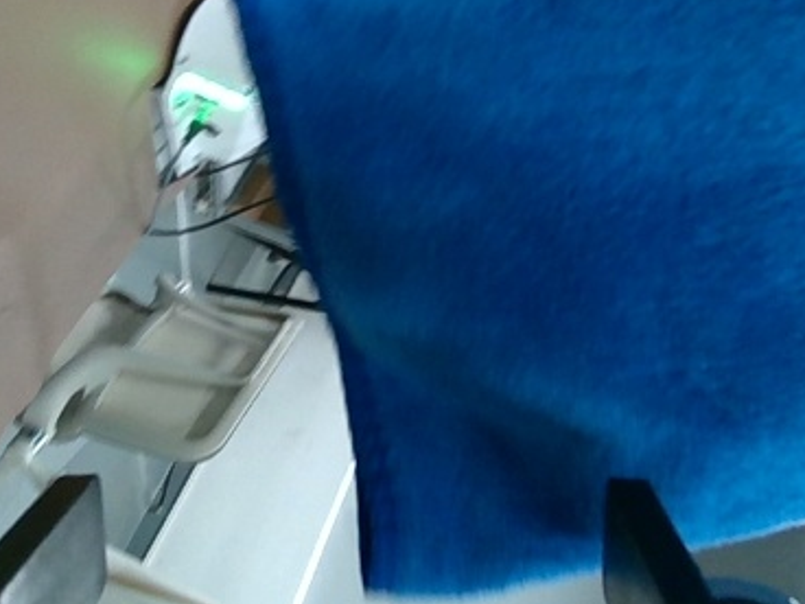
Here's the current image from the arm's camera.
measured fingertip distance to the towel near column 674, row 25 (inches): 4.3
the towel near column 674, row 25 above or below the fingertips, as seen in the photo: above
